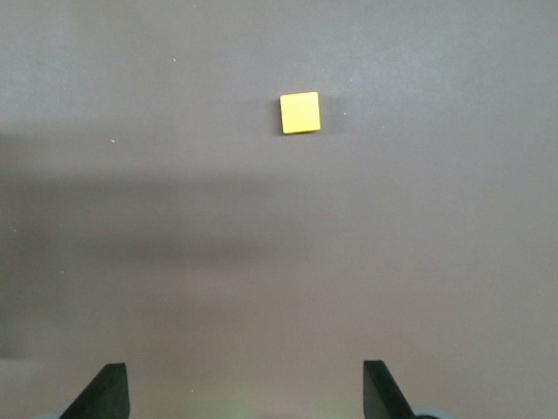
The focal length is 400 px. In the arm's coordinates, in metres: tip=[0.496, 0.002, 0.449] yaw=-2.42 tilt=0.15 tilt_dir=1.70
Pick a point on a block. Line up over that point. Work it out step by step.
Block: pixel (300, 112)
Where the gripper would land: (286, 190)
Offset right in the picture ≈ 0.019 m
Offset up in the picture ≈ 0.112 m
Picture right, in the arm's axes = (cos(yaw), sin(yaw)) = (cos(-2.42), sin(-2.42)) = (-0.751, -0.661)
Picture up, in the arm's axes = (-sin(yaw), cos(yaw)) = (0.661, -0.751)
Move = offset right * picture right + offset up * picture up = 0.019 * (-0.751, -0.661) + 0.112 * (0.661, -0.751) = (0.060, -0.097) m
Goal = tip + move = (0.496, 0.002) + (0.060, -0.097) = (0.556, -0.095) m
Distance to move = sqrt(0.060^2 + (-0.097)^2) = 0.114 m
Lined up already (within 0.02 m)? 0.114 >= 0.02, so no
